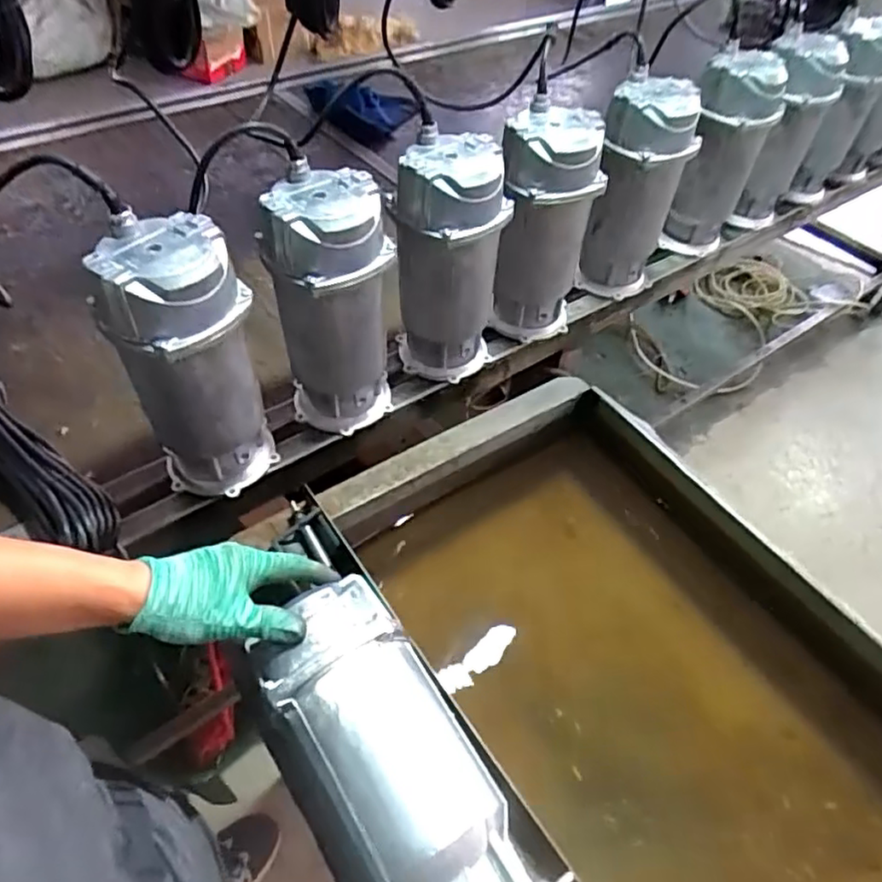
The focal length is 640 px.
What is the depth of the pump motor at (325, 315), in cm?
75.1
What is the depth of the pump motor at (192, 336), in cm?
68.2
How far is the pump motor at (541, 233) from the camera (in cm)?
87.6
